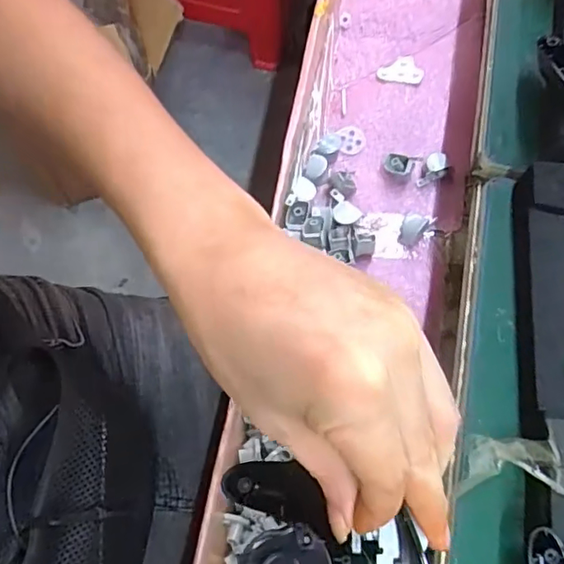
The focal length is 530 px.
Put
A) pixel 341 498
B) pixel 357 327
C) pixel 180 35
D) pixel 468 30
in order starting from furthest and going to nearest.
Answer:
pixel 180 35
pixel 468 30
pixel 341 498
pixel 357 327

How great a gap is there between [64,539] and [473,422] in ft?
0.95

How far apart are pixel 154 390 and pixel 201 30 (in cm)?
100.6

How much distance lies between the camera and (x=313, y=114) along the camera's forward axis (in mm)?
527

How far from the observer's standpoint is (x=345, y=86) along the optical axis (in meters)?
0.54

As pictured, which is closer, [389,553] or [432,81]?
[389,553]

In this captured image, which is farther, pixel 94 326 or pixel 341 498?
pixel 94 326

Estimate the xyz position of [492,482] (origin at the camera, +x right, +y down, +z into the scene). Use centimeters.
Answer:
(13.1, 12.5, 33.1)

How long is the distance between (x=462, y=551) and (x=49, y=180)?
1255 millimetres

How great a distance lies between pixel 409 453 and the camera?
0.20 m

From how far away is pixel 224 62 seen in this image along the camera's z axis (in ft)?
4.21

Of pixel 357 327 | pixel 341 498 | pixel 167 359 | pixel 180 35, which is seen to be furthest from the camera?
pixel 180 35

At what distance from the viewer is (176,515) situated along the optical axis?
47.2cm

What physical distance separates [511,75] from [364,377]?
0.36 m

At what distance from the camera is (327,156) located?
19.80 inches

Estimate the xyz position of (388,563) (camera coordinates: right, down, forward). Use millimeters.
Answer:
(45, 119, 225)

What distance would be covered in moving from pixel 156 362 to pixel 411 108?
34.5 centimetres

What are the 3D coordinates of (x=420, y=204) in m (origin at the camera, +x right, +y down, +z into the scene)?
(0.129, -0.073, 0.498)

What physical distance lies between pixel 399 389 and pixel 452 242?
32.0 cm

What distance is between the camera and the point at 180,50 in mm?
1229

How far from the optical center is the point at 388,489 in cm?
19.6

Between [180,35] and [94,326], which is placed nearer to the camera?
[94,326]

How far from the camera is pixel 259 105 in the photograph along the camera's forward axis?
4.457 ft
